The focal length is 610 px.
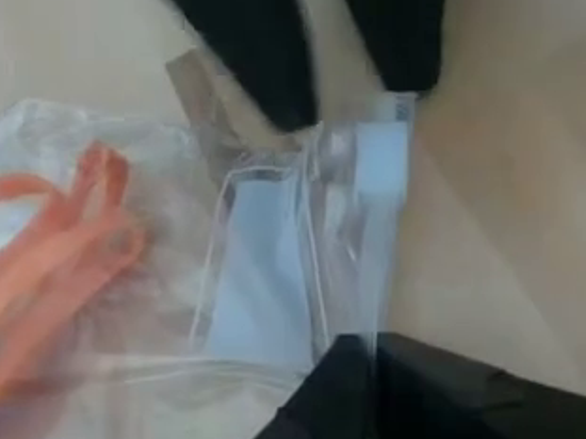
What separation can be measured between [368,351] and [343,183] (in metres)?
0.04

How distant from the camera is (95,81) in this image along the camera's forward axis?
0.17 metres

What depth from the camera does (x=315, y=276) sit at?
0.12m

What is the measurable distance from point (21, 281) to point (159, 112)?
5.3cm

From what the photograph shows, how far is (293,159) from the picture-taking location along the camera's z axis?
137 millimetres

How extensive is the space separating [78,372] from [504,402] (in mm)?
93

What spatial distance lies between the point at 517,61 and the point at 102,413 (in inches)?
4.48

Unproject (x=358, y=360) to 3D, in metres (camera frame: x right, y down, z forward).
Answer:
(0.010, 0.021, 0.092)

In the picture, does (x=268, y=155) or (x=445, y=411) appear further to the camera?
(x=268, y=155)

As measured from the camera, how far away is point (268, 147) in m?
0.14

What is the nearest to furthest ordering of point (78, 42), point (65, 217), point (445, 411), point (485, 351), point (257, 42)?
point (445, 411) → point (485, 351) → point (257, 42) → point (65, 217) → point (78, 42)

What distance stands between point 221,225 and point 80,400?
0.155ft

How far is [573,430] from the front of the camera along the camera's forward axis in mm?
59

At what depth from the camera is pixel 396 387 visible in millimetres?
81

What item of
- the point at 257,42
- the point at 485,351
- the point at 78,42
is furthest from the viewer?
the point at 78,42

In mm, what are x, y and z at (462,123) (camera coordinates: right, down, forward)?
(36, -20, 128)

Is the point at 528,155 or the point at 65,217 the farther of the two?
the point at 65,217

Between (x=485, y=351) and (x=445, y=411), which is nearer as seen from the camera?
(x=445, y=411)

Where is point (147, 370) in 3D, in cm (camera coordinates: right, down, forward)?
(-3.0, 3.1, 12.5)

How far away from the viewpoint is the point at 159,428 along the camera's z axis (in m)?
0.12

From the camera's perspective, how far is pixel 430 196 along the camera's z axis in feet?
0.40

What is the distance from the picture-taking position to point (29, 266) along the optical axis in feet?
0.48

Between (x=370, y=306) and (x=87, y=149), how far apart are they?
0.09 m
